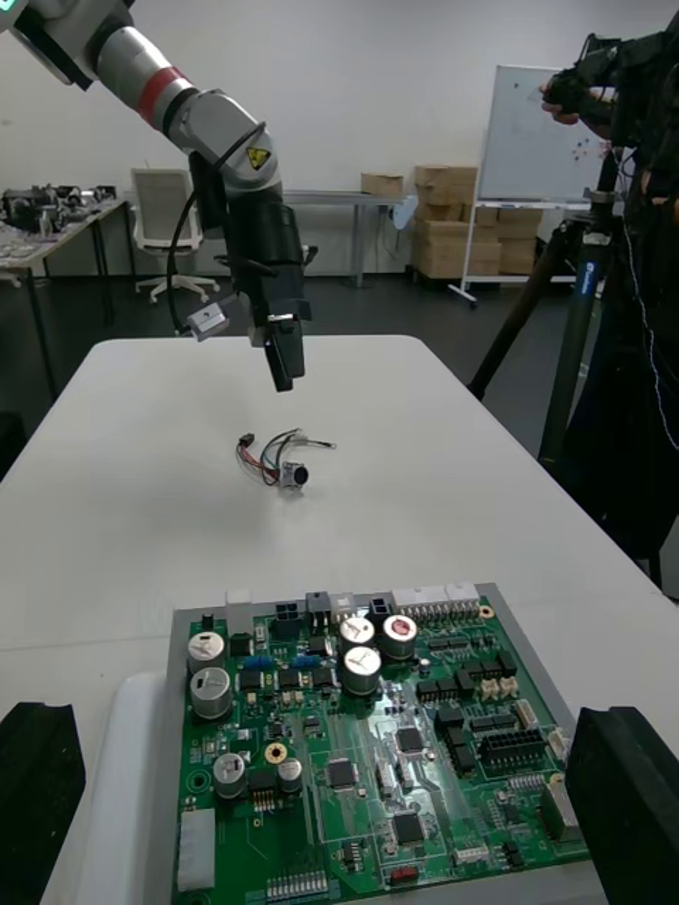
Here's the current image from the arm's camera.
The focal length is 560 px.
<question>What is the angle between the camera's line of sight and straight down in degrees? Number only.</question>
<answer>62</answer>
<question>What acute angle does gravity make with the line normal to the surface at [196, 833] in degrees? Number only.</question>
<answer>7</answer>
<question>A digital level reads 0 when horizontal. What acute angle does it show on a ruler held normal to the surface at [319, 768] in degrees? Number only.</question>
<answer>89</answer>
